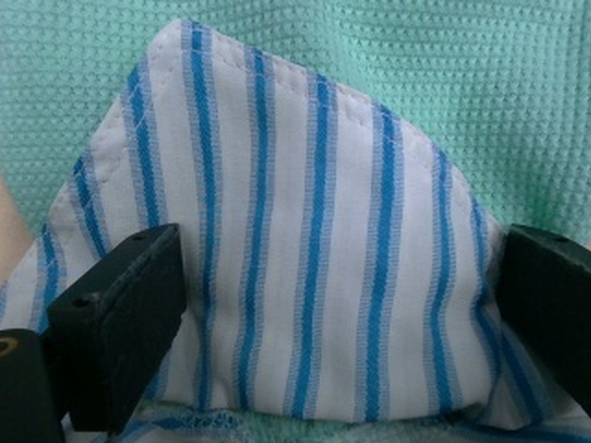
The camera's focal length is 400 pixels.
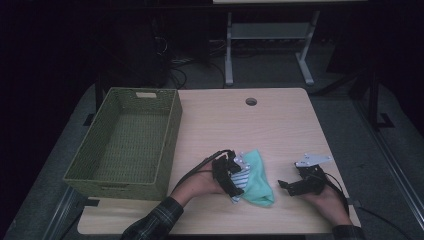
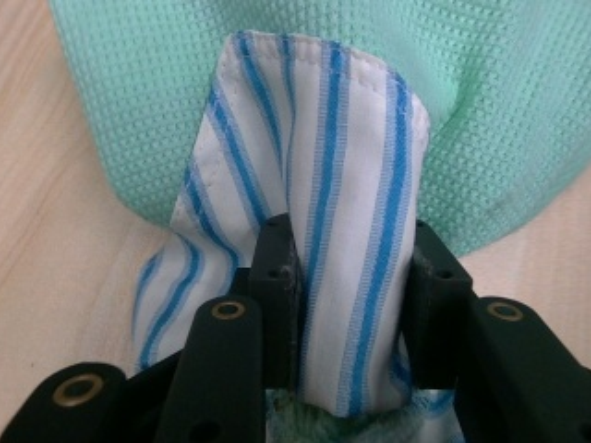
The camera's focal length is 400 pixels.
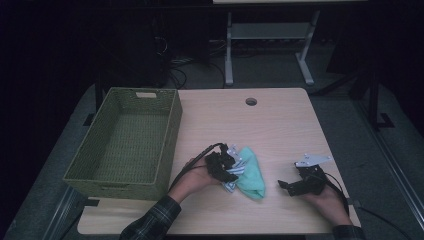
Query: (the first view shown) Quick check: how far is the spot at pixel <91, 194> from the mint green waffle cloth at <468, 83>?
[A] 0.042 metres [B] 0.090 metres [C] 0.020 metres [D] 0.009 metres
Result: [B]
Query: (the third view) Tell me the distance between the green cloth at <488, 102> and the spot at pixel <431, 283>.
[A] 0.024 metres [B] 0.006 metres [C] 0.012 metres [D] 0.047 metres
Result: [D]
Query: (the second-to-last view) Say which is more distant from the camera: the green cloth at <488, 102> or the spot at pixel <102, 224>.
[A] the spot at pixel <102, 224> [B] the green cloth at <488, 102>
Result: [A]
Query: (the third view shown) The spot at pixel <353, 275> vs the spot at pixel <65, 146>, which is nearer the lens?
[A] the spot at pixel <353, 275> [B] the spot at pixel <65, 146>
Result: [A]
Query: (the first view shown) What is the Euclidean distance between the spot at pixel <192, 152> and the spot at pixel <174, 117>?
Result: 0.009 metres
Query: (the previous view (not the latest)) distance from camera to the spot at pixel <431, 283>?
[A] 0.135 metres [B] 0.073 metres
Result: [B]
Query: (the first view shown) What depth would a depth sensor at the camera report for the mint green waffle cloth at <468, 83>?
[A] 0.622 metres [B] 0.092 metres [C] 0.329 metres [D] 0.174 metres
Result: [B]
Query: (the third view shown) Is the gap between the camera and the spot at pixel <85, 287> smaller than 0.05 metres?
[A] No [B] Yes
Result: [A]
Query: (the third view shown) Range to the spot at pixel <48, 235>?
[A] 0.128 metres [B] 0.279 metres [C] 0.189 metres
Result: [A]
